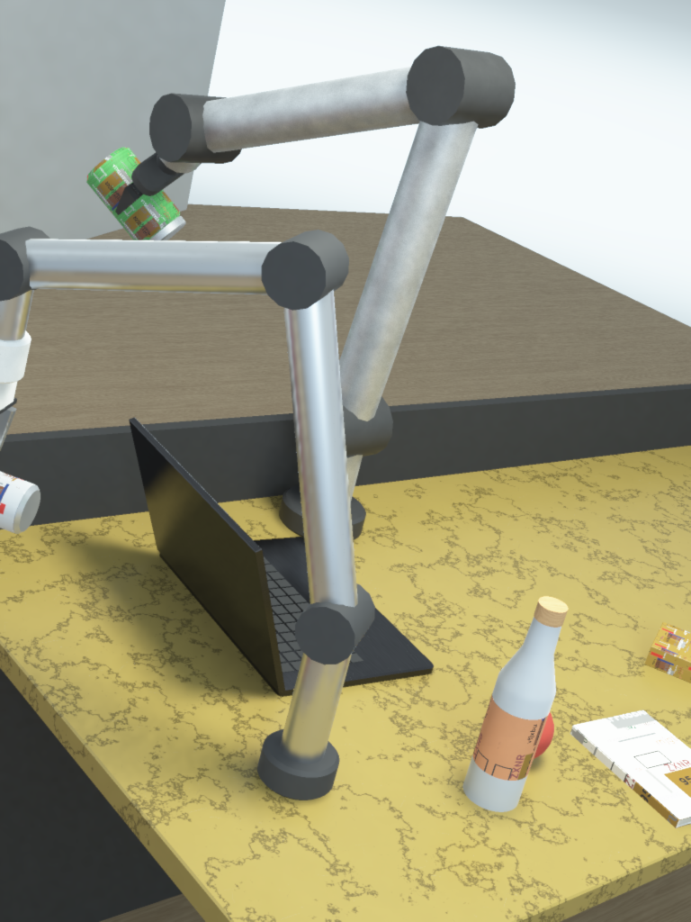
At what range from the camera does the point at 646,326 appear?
20.967 ft

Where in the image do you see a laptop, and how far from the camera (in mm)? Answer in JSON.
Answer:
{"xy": [241, 579], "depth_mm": 1465}

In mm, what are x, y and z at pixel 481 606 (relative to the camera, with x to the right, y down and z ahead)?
(181, 193, 1814)

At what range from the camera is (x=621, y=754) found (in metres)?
1.54

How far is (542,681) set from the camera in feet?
4.44

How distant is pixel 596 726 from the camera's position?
1.58m

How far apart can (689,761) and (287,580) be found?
1.744ft

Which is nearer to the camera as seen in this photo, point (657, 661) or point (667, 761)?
point (667, 761)

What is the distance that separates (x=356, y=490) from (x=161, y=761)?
2.556ft

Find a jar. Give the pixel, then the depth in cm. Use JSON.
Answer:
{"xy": [142, 212], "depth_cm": 208.0}

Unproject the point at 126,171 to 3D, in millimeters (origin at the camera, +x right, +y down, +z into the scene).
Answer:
(-332, -438, 2074)

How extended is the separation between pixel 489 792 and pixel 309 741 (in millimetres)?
203

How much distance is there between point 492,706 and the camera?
1382mm

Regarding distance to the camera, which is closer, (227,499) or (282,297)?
(282,297)

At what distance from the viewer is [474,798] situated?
1.41 meters

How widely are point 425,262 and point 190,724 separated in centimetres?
66.6

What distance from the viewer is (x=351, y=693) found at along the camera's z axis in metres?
1.55

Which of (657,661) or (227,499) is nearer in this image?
(657,661)

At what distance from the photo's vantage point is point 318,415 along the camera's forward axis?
4.019 ft
